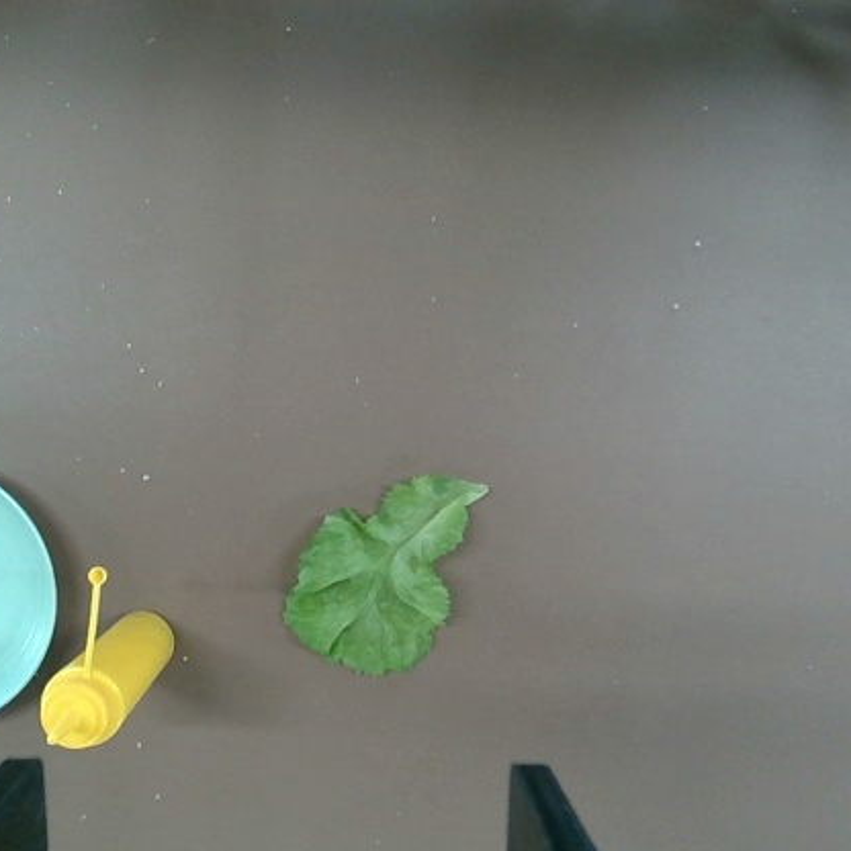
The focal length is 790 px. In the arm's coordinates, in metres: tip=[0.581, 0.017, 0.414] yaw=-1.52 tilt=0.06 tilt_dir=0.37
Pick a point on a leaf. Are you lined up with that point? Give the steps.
Leaf: pixel (369, 598)
Going straight down, the gripper lands at: (327, 545)
Error right in the picture ≈ 0.029 m
Error up in the picture ≈ -0.039 m
Picture right, in the arm's axes = (cos(yaw), sin(yaw)) = (cos(-1.52), sin(-1.52)) = (0.051, -0.999)
Picture up, in the arm's axes = (-sin(yaw), cos(yaw)) = (0.999, 0.051)
Move = error right × picture right + error up × picture up = 0.029 × (0.051, -0.999) + (-0.039) × (0.999, 0.051) = (-0.037, -0.031) m
Target = tip + move = (0.581, 0.017) + (-0.037, -0.031) = (0.544, -0.014) m
Distance to move = √((-0.037)² + (-0.031)²) = 0.048 m
Lined up (within 0.02 m)? 0.048 ≥ 0.02, so no
